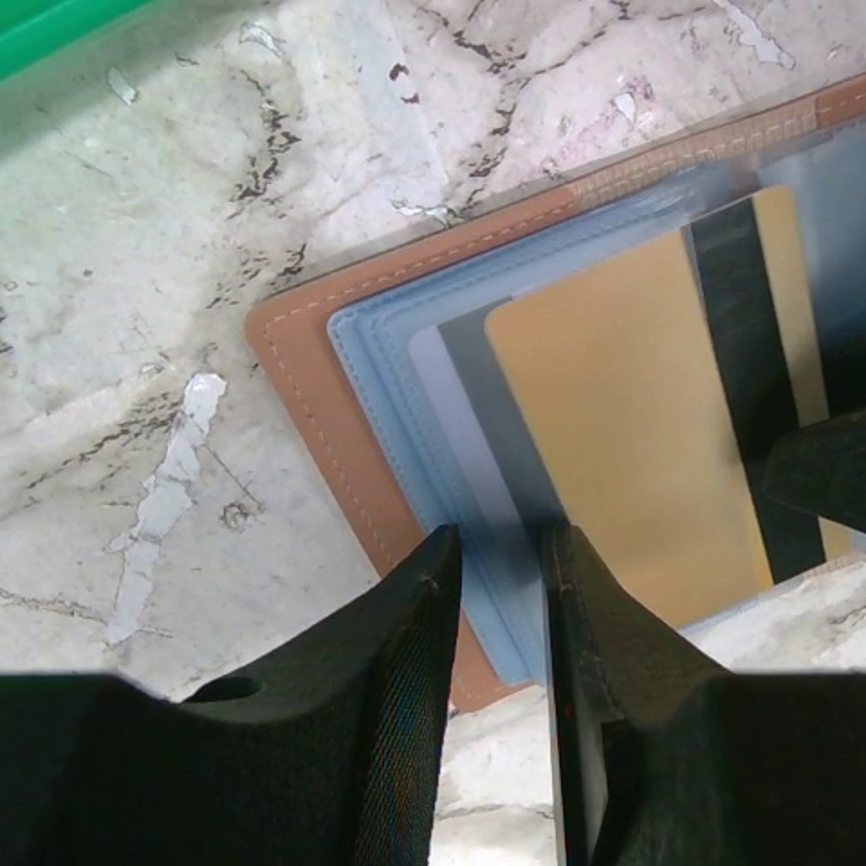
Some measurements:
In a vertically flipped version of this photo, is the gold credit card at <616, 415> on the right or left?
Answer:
right
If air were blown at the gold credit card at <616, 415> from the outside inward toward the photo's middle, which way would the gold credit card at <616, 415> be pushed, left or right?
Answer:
left
